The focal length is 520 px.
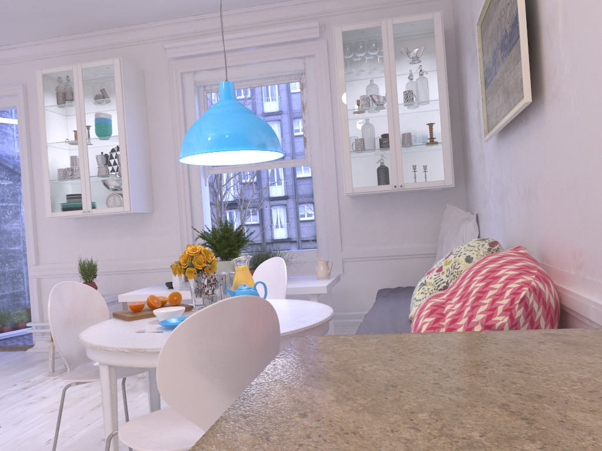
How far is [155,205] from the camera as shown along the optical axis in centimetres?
476

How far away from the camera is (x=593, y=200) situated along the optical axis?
1.40 meters

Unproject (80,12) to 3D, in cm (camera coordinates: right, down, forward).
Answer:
(-184, -178, 436)

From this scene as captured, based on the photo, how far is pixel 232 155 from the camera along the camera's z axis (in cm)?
305

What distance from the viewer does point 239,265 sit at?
2571 mm

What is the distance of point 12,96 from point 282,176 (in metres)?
3.86

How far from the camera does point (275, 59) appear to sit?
4.52 meters

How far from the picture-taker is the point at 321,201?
14.8ft

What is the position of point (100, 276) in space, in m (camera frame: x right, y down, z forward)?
(-1.87, 0.48, 4.88)

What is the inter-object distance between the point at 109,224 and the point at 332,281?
2.35m

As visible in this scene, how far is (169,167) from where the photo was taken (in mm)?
4729

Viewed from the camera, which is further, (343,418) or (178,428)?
(178,428)

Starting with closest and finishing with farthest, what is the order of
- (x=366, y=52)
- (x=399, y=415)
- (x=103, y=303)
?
(x=399, y=415) → (x=103, y=303) → (x=366, y=52)

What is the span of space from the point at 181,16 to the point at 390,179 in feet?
7.73

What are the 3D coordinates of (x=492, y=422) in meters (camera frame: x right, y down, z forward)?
(0.17, 0.18, 0.48)

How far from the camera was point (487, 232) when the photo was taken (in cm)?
327

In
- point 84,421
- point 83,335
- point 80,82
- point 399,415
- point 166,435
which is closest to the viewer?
point 399,415

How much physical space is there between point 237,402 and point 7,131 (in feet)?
20.6

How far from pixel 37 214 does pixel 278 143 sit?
3332 mm

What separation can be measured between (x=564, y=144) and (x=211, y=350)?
122cm

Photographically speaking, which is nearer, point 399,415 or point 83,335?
point 399,415

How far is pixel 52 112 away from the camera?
178 inches

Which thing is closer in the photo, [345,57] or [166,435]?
[166,435]
